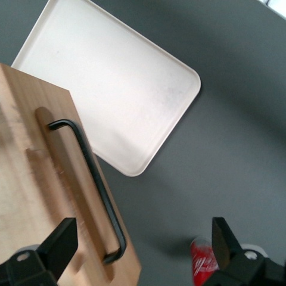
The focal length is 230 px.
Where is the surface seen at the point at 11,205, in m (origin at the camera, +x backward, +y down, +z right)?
(-0.253, 0.068, -0.141)

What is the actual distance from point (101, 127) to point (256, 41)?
0.376 m

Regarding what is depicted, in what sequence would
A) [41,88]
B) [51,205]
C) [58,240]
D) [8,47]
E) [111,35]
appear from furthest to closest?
[8,47] → [111,35] → [41,88] → [51,205] → [58,240]

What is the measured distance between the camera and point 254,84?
18.26 inches

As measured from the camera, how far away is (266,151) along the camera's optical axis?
0.472 meters

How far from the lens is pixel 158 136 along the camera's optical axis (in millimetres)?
505

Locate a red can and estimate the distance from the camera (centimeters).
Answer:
[201,259], 43.0 centimeters

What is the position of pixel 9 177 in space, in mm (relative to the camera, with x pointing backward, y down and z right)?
(-250, 37, -141)

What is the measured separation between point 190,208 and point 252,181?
147 mm

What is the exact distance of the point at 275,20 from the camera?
446 mm

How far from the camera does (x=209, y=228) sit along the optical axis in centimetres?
50.7

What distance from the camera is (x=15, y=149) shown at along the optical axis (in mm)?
245

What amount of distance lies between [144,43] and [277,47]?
0.276 metres

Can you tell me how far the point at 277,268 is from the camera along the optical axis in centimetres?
9.2

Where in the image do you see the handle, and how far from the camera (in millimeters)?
(97,184), 211 millimeters

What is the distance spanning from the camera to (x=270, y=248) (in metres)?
0.489

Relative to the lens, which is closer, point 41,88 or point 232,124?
point 41,88

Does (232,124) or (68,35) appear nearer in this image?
(232,124)

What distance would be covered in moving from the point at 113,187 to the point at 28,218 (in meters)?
0.291
